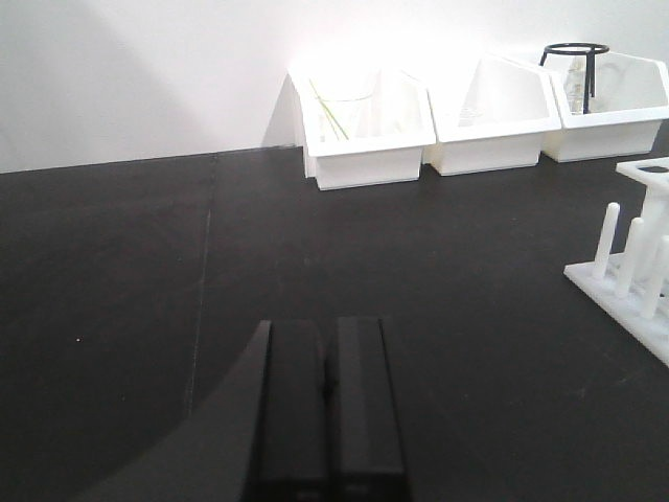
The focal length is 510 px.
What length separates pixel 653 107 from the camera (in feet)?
2.25

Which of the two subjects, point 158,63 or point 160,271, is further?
point 158,63

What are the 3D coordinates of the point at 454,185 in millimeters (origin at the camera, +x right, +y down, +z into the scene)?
(163, -54, 644)

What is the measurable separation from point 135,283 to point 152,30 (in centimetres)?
42.7

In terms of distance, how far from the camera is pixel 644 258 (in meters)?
0.40

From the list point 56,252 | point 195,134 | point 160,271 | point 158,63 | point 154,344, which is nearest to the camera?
point 154,344

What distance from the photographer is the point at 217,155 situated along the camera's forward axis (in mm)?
816

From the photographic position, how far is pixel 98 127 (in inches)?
31.13

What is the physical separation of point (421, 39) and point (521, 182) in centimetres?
30.1

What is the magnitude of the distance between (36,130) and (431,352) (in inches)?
27.25

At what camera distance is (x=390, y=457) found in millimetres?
73

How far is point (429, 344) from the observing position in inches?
15.16

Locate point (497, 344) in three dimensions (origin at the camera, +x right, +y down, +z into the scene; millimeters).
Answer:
(127, 85, 380)

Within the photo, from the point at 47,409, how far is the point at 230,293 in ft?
0.54

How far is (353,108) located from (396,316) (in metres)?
0.40

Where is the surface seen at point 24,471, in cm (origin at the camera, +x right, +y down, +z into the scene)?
(-17.7, 14.3, 30.7)

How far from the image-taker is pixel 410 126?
685 millimetres

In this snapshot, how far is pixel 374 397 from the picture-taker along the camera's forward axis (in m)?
0.09

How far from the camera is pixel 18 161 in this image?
795 millimetres

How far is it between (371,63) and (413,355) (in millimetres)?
554

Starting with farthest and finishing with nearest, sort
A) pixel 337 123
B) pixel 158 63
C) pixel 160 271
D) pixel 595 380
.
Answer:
pixel 158 63 > pixel 337 123 > pixel 160 271 > pixel 595 380

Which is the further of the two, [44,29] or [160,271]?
[44,29]

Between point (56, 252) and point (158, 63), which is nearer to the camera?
point (56, 252)
